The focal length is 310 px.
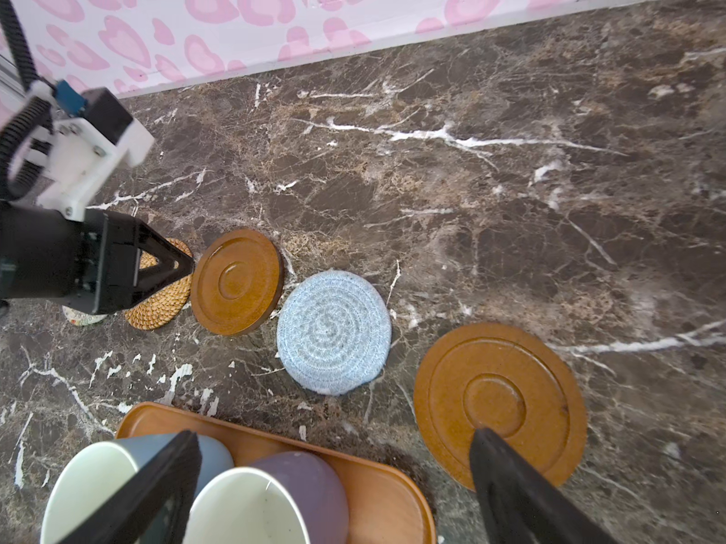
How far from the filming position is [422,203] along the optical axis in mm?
297

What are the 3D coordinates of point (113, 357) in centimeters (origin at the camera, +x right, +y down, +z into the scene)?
(-29.3, 9.4, 33.0)

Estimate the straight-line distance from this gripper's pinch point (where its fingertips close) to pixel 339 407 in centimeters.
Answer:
17.6

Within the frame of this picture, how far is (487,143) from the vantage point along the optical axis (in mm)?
301

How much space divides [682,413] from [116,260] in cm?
38.4

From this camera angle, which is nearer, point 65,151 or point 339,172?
point 65,151

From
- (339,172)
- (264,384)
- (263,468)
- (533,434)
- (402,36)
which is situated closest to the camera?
(263,468)

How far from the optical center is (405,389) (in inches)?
9.96

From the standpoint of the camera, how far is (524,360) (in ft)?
0.763

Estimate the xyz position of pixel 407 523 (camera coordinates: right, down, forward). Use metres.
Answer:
(0.030, 0.168, 0.221)

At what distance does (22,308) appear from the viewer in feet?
1.294

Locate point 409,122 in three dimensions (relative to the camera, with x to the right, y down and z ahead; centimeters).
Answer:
(4.7, -14.7, 32.9)

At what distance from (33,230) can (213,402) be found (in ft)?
0.641

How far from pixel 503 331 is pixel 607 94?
8.65 inches

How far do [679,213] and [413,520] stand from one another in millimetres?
285

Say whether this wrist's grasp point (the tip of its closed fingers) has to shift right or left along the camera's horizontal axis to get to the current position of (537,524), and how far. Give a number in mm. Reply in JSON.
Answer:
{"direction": "right", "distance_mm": 47}

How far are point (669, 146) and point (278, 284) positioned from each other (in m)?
0.339

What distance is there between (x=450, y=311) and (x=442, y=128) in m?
0.176

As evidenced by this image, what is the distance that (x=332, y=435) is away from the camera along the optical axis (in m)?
0.254

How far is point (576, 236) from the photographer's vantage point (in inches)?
10.19

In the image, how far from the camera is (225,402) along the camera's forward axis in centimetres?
28.4

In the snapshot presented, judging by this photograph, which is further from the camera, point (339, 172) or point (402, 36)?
point (402, 36)

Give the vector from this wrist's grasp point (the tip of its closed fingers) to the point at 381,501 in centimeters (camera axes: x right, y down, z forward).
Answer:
(2.3, 10.9, 13.5)

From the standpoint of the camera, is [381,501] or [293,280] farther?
[293,280]

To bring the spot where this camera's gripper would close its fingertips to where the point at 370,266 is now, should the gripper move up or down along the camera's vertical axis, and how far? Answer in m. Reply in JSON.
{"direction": "up", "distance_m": 0.055}

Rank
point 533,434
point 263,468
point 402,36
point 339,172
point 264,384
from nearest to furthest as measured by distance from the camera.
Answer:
point 263,468 → point 533,434 → point 264,384 → point 339,172 → point 402,36

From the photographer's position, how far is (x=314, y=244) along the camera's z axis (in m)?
0.312
